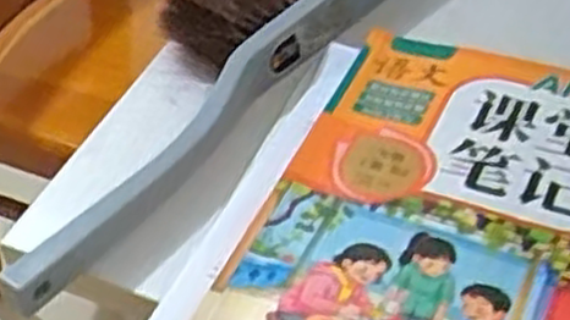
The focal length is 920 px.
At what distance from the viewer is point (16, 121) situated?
43.83 inches

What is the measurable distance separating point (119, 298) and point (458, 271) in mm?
186

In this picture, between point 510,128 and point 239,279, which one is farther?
point 510,128

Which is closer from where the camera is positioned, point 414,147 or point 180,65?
point 414,147

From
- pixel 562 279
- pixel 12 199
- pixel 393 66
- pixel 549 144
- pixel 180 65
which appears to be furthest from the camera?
pixel 12 199

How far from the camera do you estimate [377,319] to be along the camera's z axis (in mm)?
458

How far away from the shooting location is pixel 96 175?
1.974 feet

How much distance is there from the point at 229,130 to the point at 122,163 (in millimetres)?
74

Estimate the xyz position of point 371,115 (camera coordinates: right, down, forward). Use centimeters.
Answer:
(5.0, -2.6, 56.2)

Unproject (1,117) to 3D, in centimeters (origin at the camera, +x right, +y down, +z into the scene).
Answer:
(-35.4, -5.4, 111.6)

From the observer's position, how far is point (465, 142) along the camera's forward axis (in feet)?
1.762

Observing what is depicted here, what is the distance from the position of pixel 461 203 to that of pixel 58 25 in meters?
0.941

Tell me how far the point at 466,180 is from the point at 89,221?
0.690 feet

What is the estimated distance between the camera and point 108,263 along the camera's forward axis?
1.701ft

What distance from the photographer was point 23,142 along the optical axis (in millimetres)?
1117

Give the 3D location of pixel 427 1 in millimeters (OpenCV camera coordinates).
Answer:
(104, -117, 710)

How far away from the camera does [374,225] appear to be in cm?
50.0

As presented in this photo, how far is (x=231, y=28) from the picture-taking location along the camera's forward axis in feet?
2.098

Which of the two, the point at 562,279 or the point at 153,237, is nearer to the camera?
the point at 562,279

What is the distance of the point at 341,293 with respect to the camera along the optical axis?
47.1 centimetres

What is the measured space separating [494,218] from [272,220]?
116 millimetres

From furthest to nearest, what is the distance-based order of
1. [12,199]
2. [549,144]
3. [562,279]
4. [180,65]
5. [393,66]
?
[12,199], [180,65], [393,66], [549,144], [562,279]

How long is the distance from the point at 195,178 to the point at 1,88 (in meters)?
0.673
